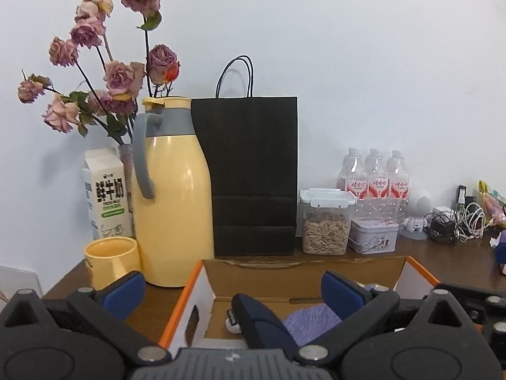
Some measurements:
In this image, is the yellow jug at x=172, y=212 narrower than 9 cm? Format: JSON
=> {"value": false}
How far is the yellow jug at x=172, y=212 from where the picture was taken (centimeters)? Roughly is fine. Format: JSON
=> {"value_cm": 42}
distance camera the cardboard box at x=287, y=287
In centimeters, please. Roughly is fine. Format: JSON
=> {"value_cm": 40}
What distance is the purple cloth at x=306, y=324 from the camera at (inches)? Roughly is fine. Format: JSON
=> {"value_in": 13}
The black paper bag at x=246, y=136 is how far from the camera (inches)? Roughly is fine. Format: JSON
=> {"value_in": 21}
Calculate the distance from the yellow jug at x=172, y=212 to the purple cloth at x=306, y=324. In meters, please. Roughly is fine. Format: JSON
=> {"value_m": 0.25}
